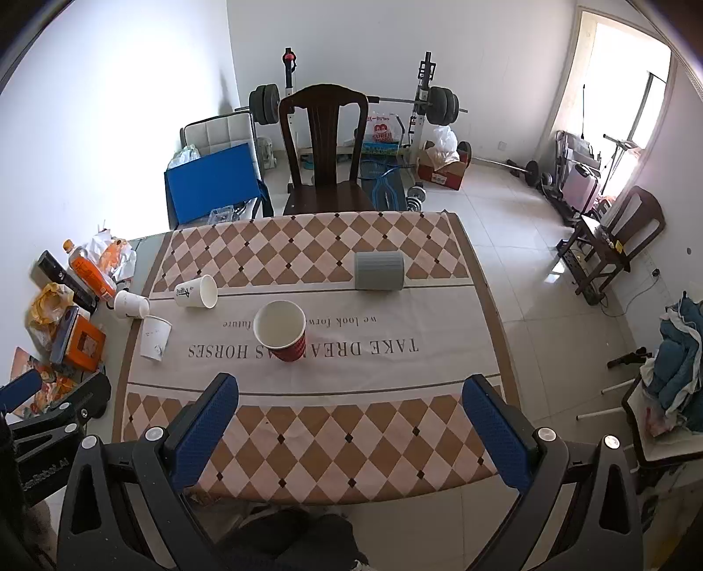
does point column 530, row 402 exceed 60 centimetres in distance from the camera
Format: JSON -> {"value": true}
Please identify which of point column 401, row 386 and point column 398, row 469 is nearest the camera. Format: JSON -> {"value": "point column 398, row 469"}
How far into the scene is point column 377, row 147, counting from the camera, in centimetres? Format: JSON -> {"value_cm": 182.7}
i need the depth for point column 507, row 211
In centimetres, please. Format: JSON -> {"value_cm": 193.3}
